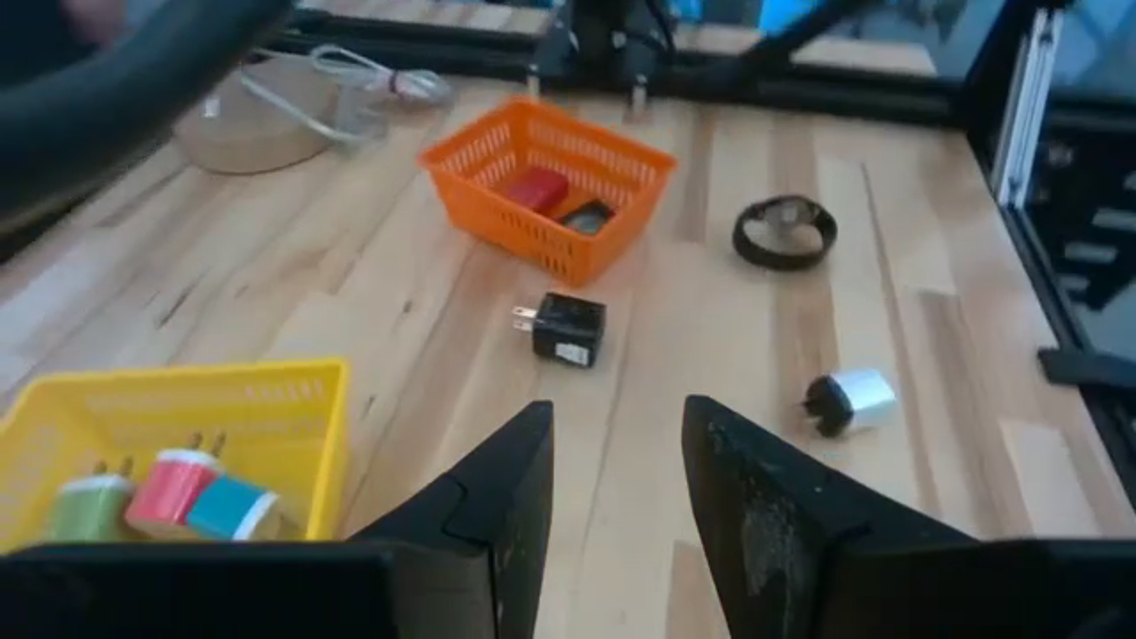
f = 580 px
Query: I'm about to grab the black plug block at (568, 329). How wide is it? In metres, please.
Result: 0.038 metres or so.
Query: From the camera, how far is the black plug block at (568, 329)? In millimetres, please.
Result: The black plug block at (568, 329) sits about 334 millimetres away.
